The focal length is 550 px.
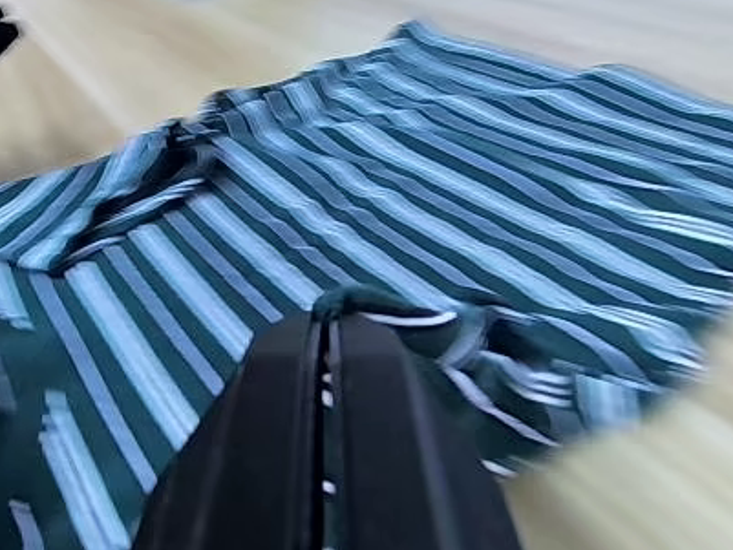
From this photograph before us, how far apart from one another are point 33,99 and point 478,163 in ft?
1.18

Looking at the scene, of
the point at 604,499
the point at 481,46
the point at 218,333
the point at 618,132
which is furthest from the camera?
the point at 481,46

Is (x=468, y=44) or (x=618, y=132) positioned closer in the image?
(x=618, y=132)

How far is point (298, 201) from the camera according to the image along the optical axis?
0.27m

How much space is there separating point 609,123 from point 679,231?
87 millimetres

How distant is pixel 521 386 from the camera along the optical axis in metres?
0.18

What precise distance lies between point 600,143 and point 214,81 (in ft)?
0.89

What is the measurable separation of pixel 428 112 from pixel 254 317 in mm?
170

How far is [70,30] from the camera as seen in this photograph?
0.54m

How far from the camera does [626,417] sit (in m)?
0.18

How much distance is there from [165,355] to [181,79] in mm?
283

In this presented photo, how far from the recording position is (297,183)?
27.9cm

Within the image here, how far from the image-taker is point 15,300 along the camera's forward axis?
23.7 cm

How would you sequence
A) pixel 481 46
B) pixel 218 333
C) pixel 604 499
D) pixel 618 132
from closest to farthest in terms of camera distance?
1. pixel 604 499
2. pixel 218 333
3. pixel 618 132
4. pixel 481 46

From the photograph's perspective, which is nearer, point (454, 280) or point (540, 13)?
point (454, 280)

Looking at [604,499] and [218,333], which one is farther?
[218,333]

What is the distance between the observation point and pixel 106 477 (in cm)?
17.5

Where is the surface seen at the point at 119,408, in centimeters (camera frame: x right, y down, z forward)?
(-8.8, 4.8, 19.4)

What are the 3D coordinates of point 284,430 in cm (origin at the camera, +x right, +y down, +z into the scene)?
(-1.0, 1.8, 6.5)

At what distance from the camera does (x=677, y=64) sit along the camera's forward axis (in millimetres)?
328

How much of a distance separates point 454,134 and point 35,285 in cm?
22.1

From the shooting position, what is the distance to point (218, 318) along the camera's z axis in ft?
0.72

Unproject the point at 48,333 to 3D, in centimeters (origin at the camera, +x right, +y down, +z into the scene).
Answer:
(-13.2, 2.4, 22.2)
